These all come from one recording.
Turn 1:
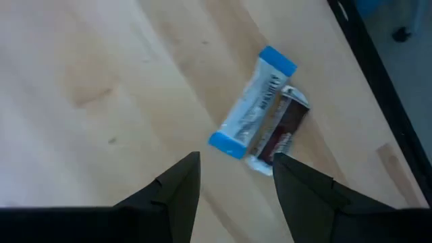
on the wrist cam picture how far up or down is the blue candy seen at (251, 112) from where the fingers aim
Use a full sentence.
Looking through the wrist camera, the vertical separation between the gripper's forward line and the blue candy seen at (251, 112) is 0.1 cm up.
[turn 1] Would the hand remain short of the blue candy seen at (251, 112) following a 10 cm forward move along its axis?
No
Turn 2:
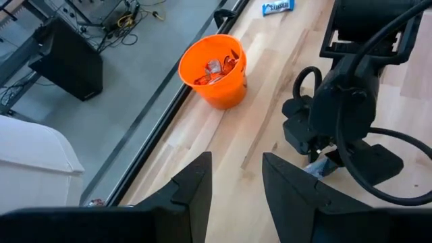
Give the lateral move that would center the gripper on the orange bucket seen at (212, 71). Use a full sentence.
Compared with the fingertips, the orange bucket seen at (212, 71) sits off to the side by 2.3 cm left.
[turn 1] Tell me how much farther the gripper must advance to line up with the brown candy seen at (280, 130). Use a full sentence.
The fingertips would draw even with the brown candy seen at (280, 130) after a forward move of 8.2 cm.
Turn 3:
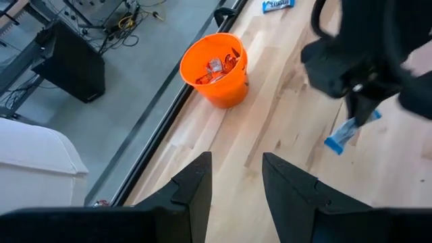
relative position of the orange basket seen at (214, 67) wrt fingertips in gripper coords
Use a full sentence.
Getting the fingertips onto the orange basket seen at (214, 67) requires moving 1.9 cm left, 0.3 cm up and 42.6 cm forward.
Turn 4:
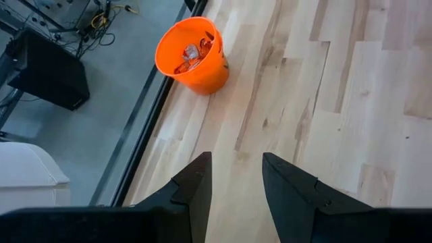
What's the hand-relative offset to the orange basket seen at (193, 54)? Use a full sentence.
For the jaws to reach the orange basket seen at (193, 54), they need to travel 6.8 cm left, 3.3 cm up and 41.6 cm forward.
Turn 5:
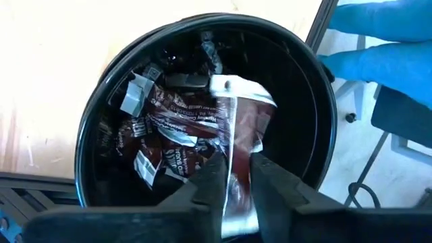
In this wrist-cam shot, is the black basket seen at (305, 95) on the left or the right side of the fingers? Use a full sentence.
To line up with the black basket seen at (305, 95), the gripper must shift right.
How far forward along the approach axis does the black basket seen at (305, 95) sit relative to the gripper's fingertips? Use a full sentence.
Along the tool axis, the black basket seen at (305, 95) sits beyond the tool tip by 4.1 cm.
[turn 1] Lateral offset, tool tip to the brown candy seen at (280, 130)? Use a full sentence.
The TCP must translate sideways to align with the brown candy seen at (280, 130), by 4.4 cm right.
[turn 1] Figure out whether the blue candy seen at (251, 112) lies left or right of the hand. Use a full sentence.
To grasp the blue candy seen at (251, 112), the jaws have to slide right.
